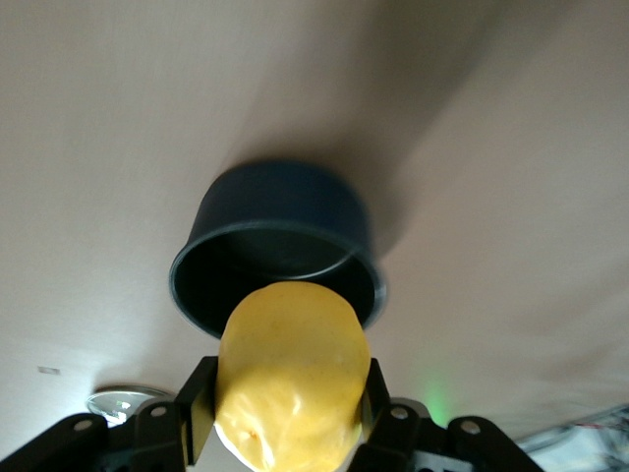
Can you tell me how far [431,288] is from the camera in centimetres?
43.0

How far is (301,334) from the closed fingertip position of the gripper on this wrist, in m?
0.04

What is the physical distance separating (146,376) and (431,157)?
0.54 metres

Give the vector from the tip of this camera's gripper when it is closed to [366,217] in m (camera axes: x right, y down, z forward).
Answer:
(0.053, -0.077, 0.161)

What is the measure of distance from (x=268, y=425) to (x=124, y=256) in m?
0.34

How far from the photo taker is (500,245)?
0.38 metres

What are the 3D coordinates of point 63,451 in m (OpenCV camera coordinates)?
(-0.064, 0.054, 0.096)

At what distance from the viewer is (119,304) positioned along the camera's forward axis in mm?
460

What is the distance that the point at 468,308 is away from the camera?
457 millimetres

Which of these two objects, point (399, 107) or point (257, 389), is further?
point (399, 107)

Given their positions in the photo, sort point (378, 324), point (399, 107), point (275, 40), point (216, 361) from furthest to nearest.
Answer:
point (378, 324) → point (399, 107) → point (275, 40) → point (216, 361)

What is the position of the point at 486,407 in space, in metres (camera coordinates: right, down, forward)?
(0.300, 0.302, 0.669)

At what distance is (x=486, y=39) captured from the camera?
0.25 m

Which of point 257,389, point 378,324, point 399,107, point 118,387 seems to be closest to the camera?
point 257,389

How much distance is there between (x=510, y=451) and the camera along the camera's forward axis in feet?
0.31

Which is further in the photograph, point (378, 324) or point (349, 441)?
point (378, 324)

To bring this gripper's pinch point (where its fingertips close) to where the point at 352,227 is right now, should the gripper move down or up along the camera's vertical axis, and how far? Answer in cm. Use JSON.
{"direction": "up", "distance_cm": 6.7}

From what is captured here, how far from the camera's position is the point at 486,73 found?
0.26 metres

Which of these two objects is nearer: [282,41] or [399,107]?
[282,41]

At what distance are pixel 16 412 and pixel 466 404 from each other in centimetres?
83.1

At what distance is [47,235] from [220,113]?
23.8 cm

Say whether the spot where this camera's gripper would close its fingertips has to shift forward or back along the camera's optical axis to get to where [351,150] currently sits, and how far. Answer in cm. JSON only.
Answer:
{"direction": "forward", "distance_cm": 14.3}

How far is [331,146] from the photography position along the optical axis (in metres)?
0.30

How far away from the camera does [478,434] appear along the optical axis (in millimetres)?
101

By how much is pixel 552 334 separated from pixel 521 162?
0.30 m

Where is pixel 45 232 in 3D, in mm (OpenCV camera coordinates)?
(-271, -5, 376)

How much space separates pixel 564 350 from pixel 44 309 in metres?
0.69
